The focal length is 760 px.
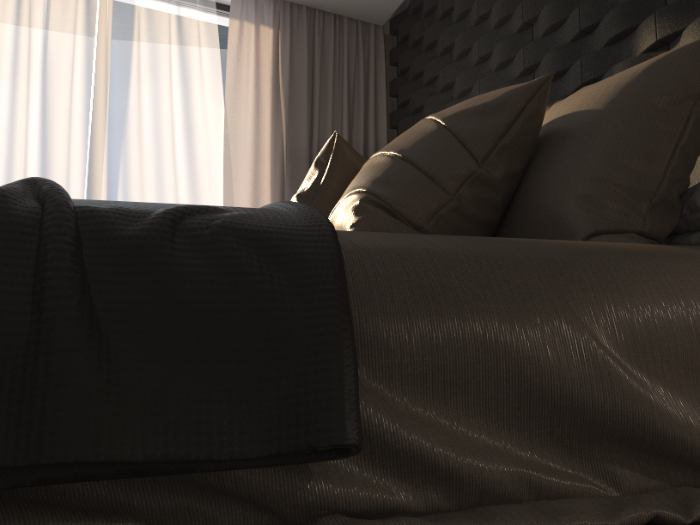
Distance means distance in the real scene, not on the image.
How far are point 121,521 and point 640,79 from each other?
1241 millimetres

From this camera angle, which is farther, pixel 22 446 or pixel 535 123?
pixel 535 123

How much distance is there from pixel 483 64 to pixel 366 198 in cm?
216

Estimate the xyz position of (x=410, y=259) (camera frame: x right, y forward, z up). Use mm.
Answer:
(66, 812, 3)

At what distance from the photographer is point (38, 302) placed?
2.11 feet

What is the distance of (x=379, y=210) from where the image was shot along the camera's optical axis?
150 centimetres

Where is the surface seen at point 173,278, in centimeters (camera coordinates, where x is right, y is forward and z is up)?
(-15, 69, -1)

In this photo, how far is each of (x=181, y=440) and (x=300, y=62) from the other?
4.02 meters

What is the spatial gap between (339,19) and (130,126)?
4.80 feet

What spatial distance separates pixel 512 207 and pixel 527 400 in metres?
0.86

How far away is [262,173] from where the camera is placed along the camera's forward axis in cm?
423

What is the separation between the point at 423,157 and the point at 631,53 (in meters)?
1.23

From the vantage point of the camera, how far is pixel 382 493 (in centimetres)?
71

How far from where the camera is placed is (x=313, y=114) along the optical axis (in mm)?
4443

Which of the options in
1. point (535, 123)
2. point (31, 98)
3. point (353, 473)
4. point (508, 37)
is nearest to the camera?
point (353, 473)

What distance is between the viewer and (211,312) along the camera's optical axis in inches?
27.1

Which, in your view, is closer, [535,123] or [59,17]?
[535,123]

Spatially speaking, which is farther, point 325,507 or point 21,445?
point 325,507

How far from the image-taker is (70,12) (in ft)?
12.8

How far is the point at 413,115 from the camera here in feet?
13.9

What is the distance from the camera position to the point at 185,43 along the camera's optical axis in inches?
165

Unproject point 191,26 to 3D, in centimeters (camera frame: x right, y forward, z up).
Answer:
(-85, 419, 128)

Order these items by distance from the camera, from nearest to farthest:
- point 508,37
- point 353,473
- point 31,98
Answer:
point 353,473
point 508,37
point 31,98
